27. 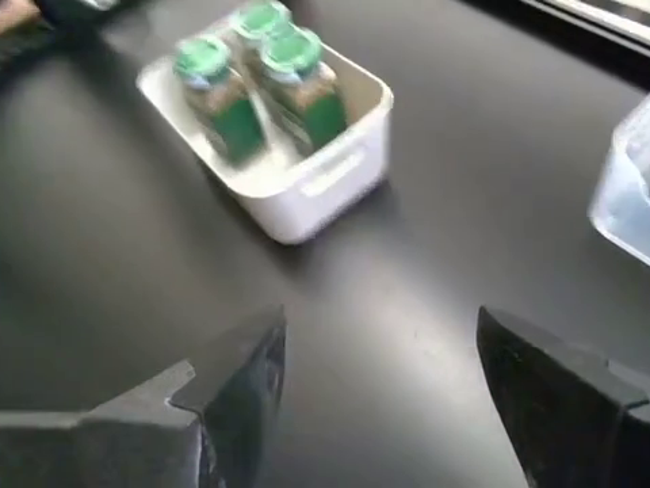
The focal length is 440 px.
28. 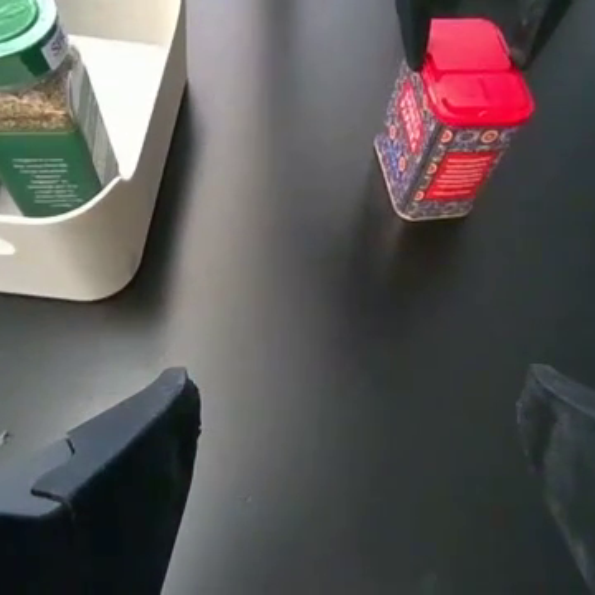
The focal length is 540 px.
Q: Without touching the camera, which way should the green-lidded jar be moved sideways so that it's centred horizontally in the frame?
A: Right
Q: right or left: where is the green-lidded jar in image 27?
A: Left
